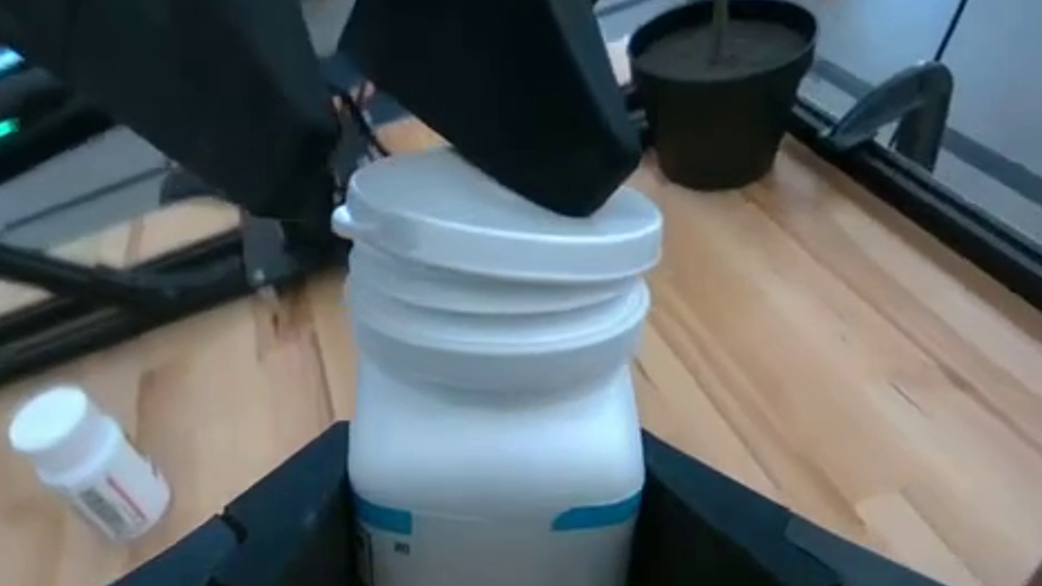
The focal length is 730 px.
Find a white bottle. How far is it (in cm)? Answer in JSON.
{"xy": [499, 296], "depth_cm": 7.6}
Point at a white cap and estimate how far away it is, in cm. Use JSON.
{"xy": [61, 423], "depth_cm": 38.2}
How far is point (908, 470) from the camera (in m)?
0.347
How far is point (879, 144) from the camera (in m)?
0.486
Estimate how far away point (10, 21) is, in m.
0.081
